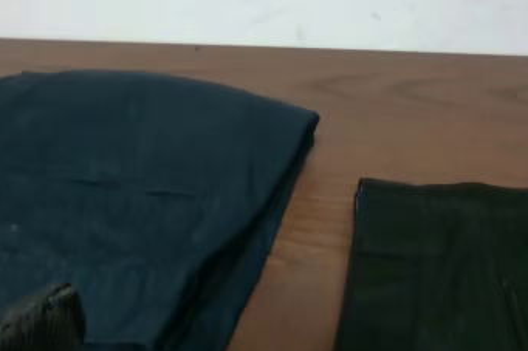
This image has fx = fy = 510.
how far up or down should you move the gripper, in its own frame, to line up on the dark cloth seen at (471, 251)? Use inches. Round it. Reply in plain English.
The up/down offset of the dark cloth seen at (471, 251) from the tool axis, in the gripper frame, is 5 inches down.
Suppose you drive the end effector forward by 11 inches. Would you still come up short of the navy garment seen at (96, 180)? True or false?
false
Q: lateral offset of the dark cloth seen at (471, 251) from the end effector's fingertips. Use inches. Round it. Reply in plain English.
4 inches to the right or so.
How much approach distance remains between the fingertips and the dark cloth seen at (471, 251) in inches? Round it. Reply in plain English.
About 7 inches.
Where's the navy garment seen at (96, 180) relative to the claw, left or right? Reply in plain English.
Left, I think.
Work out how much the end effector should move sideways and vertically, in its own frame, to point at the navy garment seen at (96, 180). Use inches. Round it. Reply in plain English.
Move the gripper 6 inches to the left and 4 inches down.
